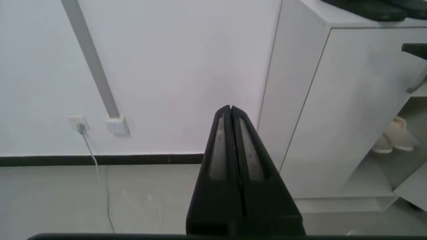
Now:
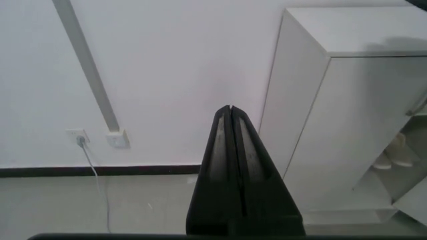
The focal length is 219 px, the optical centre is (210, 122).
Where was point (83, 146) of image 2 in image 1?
[83, 133]
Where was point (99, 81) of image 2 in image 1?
[100, 65]
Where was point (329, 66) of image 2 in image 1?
[329, 37]
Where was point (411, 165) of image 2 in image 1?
[412, 149]
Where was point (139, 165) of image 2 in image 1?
[139, 153]
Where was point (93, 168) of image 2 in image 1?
[94, 157]
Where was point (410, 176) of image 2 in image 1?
[410, 161]
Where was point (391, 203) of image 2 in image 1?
[392, 190]
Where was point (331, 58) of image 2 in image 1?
[331, 29]
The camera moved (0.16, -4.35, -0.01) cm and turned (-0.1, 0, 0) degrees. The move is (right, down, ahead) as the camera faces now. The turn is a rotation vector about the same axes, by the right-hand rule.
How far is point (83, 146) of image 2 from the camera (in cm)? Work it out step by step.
Match in image 1: (83, 133)
Lens distortion: small
Without the rotation = (83, 133) rotated by (0.1, 0, 0) degrees = (83, 133)
Parallax in y = 133 - 146 = -13 px
Pixels from centre = 133 - 122 = 11 px
Depth = (focal length * move down - pixels from centre * move ahead) / parallax = (219 * (-4.35) - 11 * (-0.01)) / (-13) = (-952.65 - (-0.11)) / (-13) = -952.54 / (-13) = 73.3 cm
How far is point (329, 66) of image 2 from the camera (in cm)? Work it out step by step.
Match in image 1: (329, 37)
Lens distortion: small
Without the rotation = (329, 37) rotated by (0.1, 0, 0) degrees = (329, 37)
Parallax in y = 37 - 66 = -29 px
Pixels from centre = 37 - 122 = -85 px
Depth = (focal length * move down - pixels from centre * move ahead) / parallax = (219 * (-4.35) - (-85) * (-0.01)) / (-29) = (-952.65 - 0.85) / (-29) = -953.5 / (-29) = 32.9 cm
